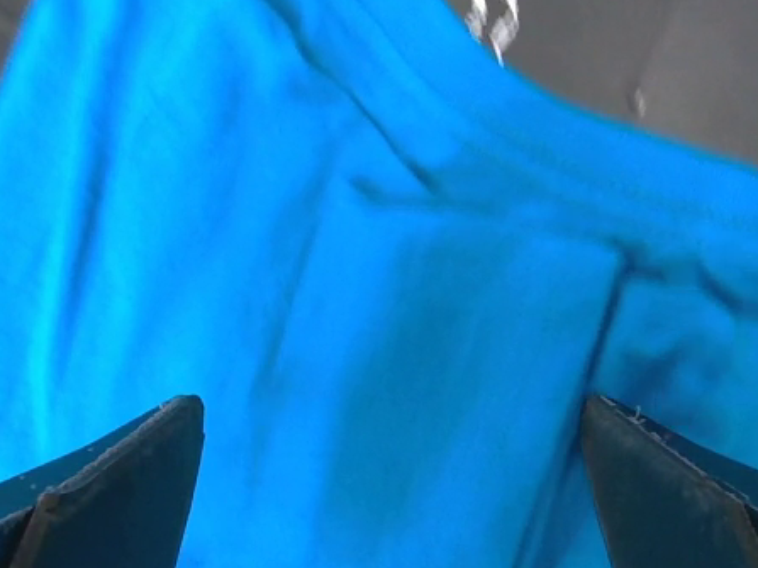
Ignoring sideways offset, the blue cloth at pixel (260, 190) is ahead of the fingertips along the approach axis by 2.0 inches.
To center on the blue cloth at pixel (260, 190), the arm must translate left.
